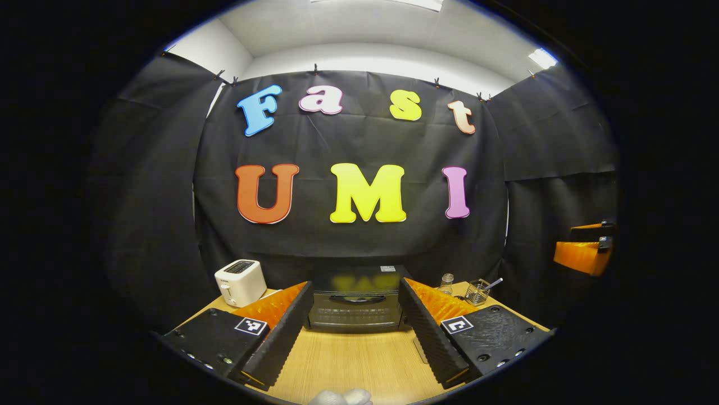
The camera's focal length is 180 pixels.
What's the camera depth reading for the shut toaster oven seen at <356, 306>?
391 millimetres
Please report the distance between the lens and point <415, 90>.
828 millimetres
Looking at this photo, what's the depth of point <253, 217>?
702 millimetres
How much distance separates the camera from point <309, 293>?
131 millimetres
